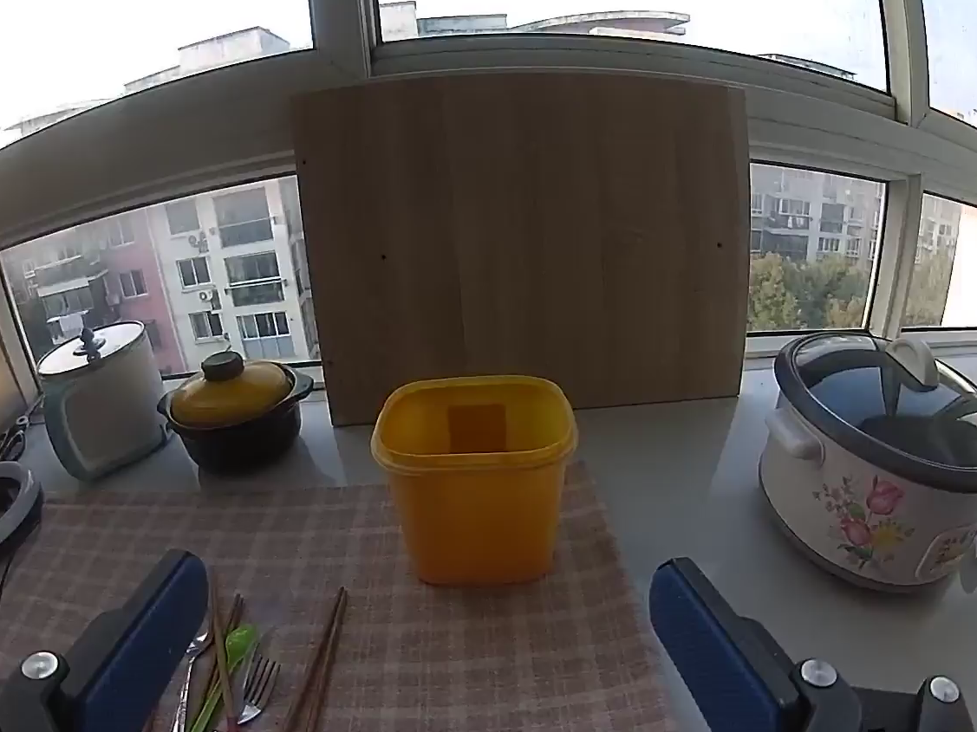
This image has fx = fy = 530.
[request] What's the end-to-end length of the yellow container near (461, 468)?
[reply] 17.0 cm
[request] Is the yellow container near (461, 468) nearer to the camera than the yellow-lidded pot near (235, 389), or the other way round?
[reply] The yellow container
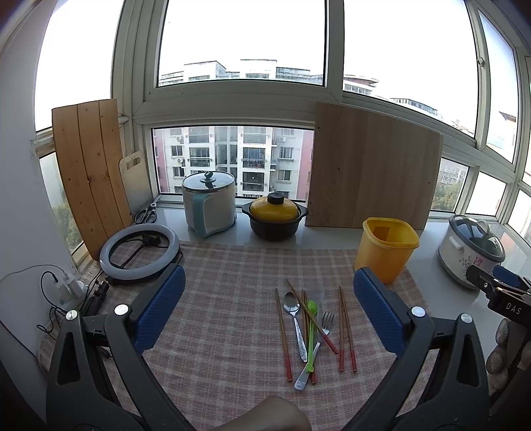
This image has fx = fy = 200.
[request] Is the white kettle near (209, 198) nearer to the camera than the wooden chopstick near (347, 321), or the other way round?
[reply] The wooden chopstick
